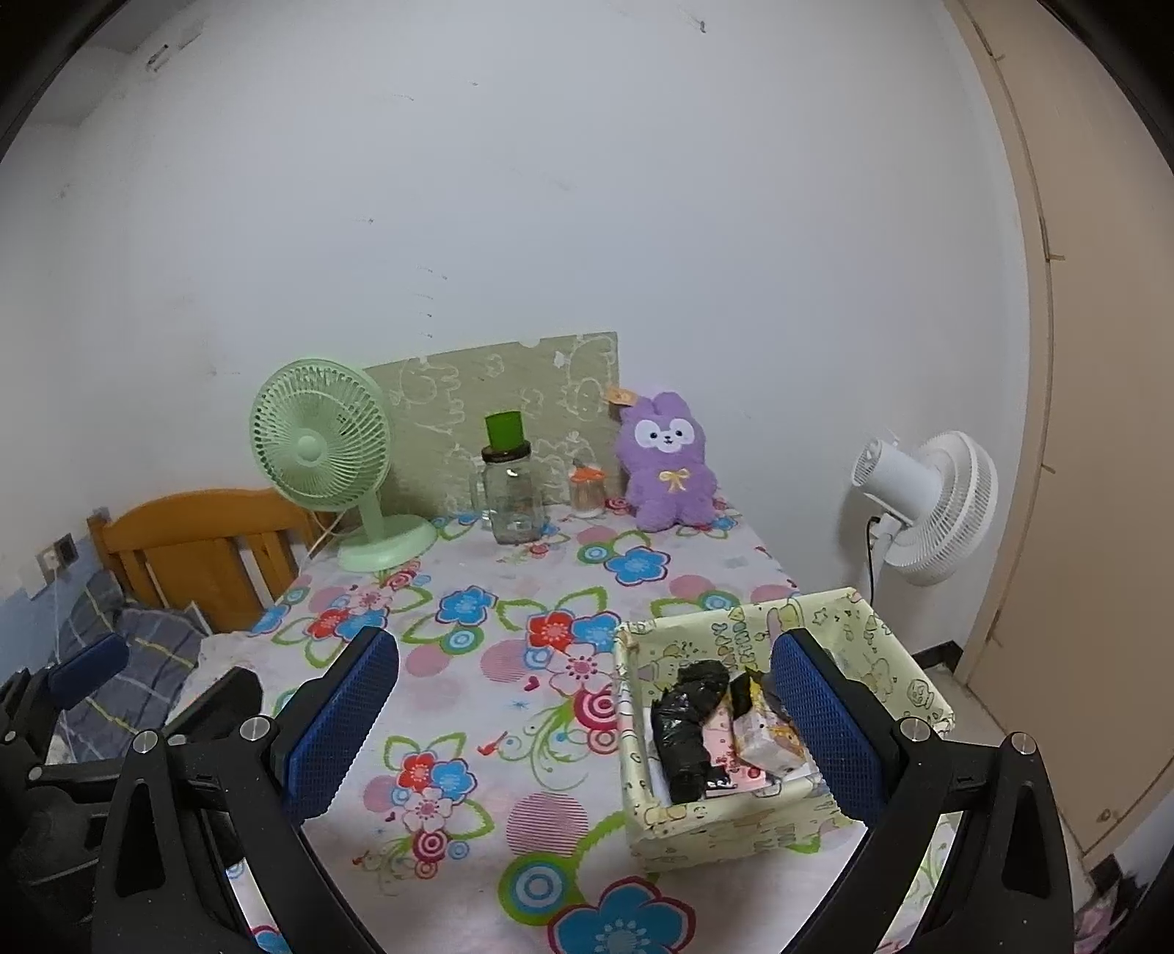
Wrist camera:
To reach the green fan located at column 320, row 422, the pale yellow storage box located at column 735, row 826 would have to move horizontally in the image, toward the left.
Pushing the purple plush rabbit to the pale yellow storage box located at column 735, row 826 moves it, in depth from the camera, closer
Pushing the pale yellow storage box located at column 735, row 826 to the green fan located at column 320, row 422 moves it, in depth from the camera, farther
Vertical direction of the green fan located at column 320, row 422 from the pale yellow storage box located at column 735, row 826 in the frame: up
